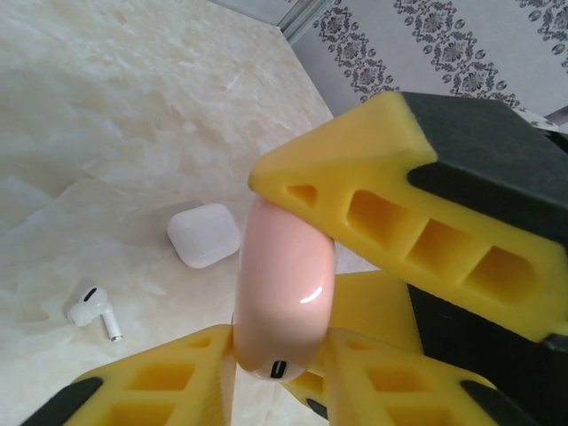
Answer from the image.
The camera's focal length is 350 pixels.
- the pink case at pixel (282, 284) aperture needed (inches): 0.8
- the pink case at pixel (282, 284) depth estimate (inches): 2.7
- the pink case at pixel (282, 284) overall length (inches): 1.5
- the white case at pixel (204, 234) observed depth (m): 0.259
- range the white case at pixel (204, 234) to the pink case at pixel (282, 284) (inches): 7.8
